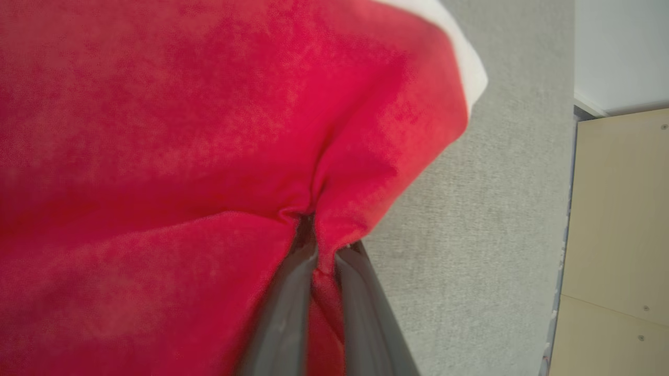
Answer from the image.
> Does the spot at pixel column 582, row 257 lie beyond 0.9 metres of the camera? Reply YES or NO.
NO
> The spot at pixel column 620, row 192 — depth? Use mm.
588 millimetres
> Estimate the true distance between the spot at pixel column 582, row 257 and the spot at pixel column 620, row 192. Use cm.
18.1 centimetres
